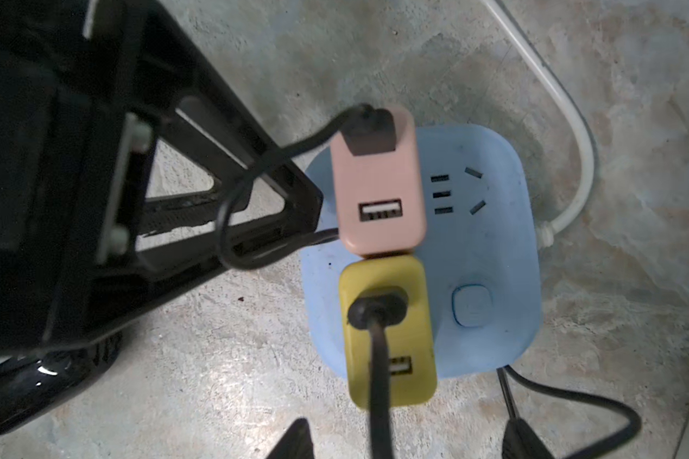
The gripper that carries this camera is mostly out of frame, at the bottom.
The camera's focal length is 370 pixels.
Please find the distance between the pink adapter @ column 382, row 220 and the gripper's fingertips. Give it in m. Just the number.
0.05

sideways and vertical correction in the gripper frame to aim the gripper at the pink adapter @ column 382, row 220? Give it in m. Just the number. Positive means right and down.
[-0.01, -0.05]

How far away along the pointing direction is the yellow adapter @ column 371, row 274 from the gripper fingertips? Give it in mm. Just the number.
25

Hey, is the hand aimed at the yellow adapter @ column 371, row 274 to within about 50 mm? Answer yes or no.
Yes

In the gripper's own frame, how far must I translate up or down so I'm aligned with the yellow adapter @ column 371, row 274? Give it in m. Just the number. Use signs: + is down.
-0.03

